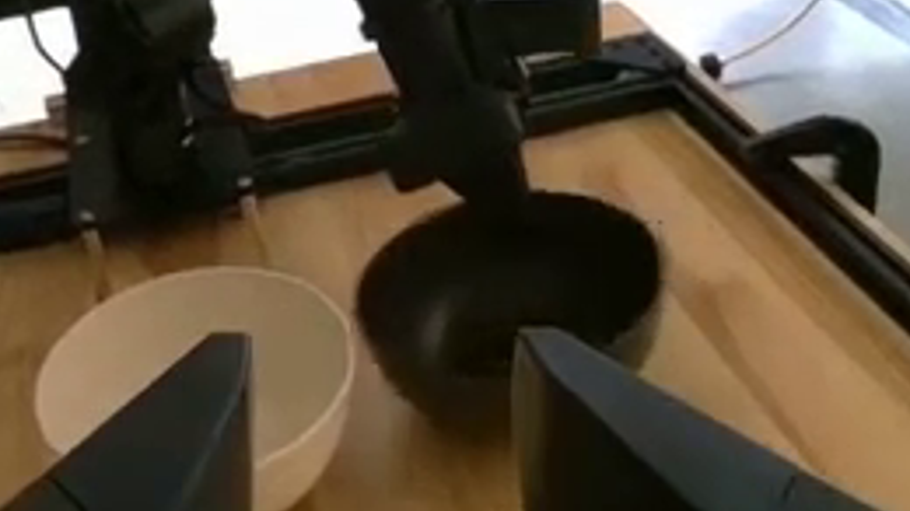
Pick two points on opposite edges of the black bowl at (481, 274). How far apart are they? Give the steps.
Real size ≈ 15.4 cm
Opposite edges: (378, 364), (650, 235)
Size in the image = √((650 − 378)² + (364 − 235)²) = 301 px
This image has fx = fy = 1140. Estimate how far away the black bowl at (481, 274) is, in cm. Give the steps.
Depth = focal length × real size / size in the image = 1140 × 15.4 / 301 = 58.3 cm
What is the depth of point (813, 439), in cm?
54.4
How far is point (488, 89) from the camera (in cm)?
52.9
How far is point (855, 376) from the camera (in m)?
0.575
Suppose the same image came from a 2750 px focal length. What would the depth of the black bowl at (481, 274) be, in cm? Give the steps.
Depth = focal length × real size / size in the image = 2750 × 15.4 / 301 = 140.7 cm
